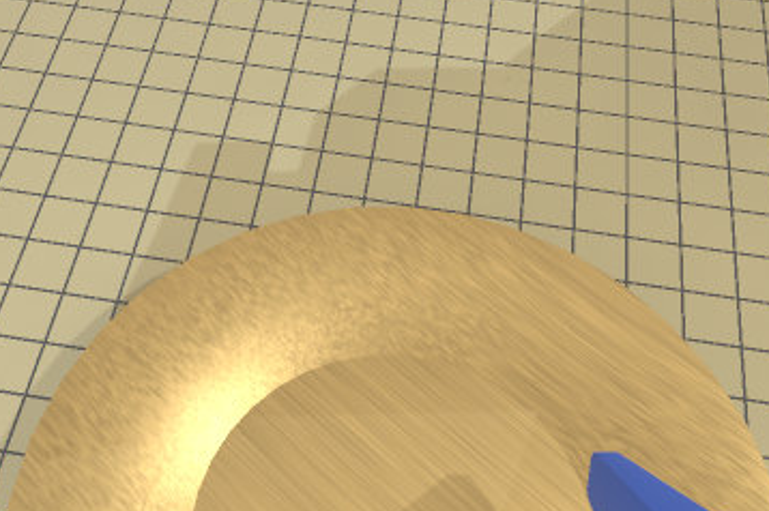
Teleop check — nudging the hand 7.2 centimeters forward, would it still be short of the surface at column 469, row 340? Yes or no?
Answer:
no
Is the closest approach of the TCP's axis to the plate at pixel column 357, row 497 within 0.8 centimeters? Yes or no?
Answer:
no
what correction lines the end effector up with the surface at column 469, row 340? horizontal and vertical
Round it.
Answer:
right 4 centimeters, up 1 centimeter
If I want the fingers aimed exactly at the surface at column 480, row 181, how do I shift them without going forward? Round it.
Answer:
right 4 centimeters, up 4 centimeters
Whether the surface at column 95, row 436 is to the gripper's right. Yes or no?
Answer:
no
